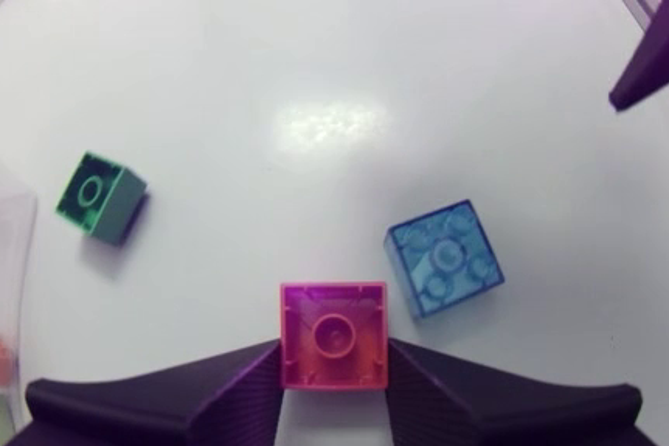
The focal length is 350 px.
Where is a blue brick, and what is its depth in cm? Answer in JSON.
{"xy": [446, 266], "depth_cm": 11.0}
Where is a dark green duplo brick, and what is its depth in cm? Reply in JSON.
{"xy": [104, 193], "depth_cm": 12.6}
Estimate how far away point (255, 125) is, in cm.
14.8
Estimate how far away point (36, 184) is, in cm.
15.2
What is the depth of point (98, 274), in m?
0.135
